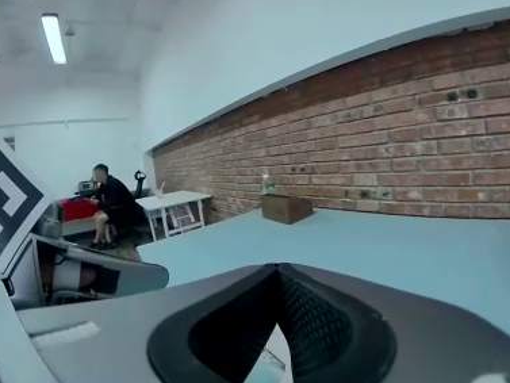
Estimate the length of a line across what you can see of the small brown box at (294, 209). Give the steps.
True size ≈ 23.8 cm
Edge pixels: (261, 209), (313, 209)
Apparent size = 313 - 261 = 52 px
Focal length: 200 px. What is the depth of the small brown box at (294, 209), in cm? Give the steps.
Depth = focal length · true size / apparent size = 200 · 23.8 / 52 = 91.5 cm
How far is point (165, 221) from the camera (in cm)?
157.5
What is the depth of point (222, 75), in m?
1.308
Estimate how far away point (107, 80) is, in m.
3.145
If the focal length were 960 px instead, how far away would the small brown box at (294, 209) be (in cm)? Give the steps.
Depth = focal length · true size / apparent size = 960 · 23.8 / 52 = 439.4 cm
